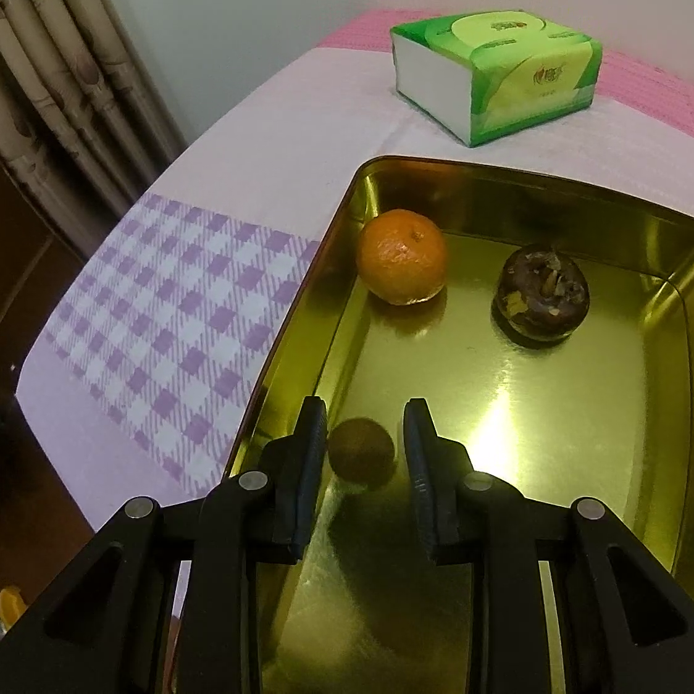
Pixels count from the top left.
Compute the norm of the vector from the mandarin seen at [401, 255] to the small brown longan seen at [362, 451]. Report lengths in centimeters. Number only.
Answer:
8.0
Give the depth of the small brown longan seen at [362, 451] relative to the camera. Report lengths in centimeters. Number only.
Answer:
14.5
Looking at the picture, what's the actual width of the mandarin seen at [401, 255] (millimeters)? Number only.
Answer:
38
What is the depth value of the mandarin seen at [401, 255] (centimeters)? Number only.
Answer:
14.9
